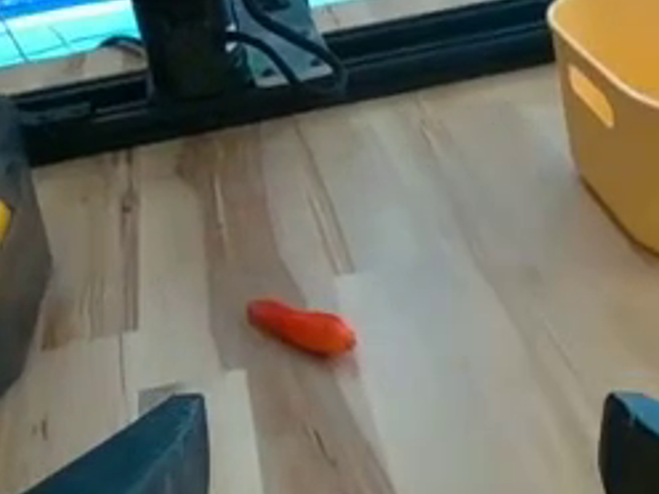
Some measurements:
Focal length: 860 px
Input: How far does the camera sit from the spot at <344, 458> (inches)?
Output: about 11.9 in
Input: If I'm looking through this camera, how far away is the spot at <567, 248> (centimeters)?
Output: about 38.4 cm
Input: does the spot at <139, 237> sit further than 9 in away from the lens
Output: yes
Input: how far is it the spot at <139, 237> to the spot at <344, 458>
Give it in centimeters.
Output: about 19.1 cm
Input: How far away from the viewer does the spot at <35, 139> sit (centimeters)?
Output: about 52.1 cm
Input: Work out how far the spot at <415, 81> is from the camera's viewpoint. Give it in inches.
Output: about 21.2 in
